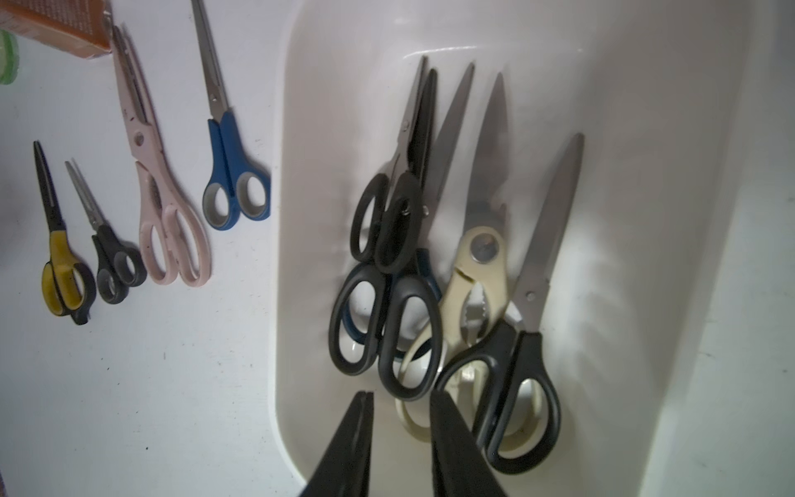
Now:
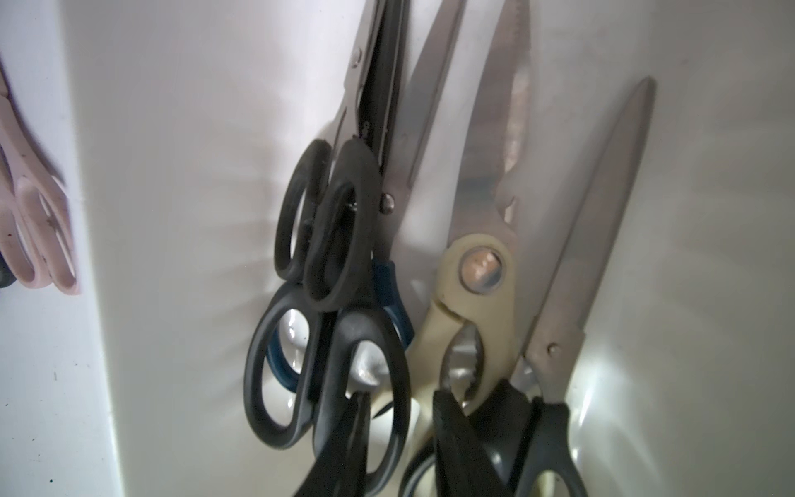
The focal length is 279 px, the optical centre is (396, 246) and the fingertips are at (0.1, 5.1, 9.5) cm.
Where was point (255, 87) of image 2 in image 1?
[344, 145]
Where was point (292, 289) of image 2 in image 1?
[364, 267]
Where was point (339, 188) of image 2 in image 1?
[398, 201]
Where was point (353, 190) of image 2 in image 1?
[406, 202]
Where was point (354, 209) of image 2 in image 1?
[405, 213]
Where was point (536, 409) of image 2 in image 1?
[520, 335]
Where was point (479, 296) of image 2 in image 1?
[483, 265]
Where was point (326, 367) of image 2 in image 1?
[387, 314]
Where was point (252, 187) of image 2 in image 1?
[337, 205]
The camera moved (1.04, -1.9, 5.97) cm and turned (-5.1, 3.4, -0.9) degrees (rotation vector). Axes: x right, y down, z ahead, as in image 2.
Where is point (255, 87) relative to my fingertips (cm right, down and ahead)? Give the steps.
Same point in image 1: (344, 145)
Lens distortion: small
Without the rotation = (344, 145) rotated by (5.1, -3.4, 0.9) degrees = (326, 113)
Disparity in x = 326 - 255 = 71 px
Pixels from centre = 326 - 396 = -70 px
Depth = (focal length × move right - pixels from centre × move ahead) / disparity = (279 × 1.04 - (-70) × 5.97) / 71 = (290.16 - (-417.9)) / 71 = 708.06 / 71 = 10.0 cm
Right of the camera ≈ -5.0 cm
Down from the camera ≈ -5.3 cm
From the fingertips = (right, down, depth) - fingertips = (-5.0, -5.3, 10.0) - (0.1, 5.1, 9.5) = (-5.1, -10.4, 0.5) cm
Between the fingers? no
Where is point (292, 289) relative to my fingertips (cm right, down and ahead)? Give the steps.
Same point in image 1: (364, 267)
Lens distortion: small
Without the rotation = (364, 267) rotated by (5.1, -3.4, 0.9) degrees = (347, 242)
Disparity in x = 347 - 292 = 55 px
Pixels from centre = 347 - 396 = -49 px
Depth = (focal length × move right - pixels from centre × move ahead) / disparity = (279 × 1.04 - (-49) × 5.97) / 55 = (290.16 - (-292.53)) / 55 = 582.69 / 55 = 10.6 cm
Right of the camera = (x - centre x) × depth / focal length = (292 - 396) × 10.6 / 279 = -4.0 cm
Down from the camera = (y - centre y) × depth / focal length = (289 - 246) × 10.6 / 279 = 1.6 cm
From the fingertips = (right, down, depth) - fingertips = (-4.0, 1.6, 10.6) - (0.1, 5.1, 9.5) = (-4.1, -3.5, 1.1) cm
Between the fingers? no
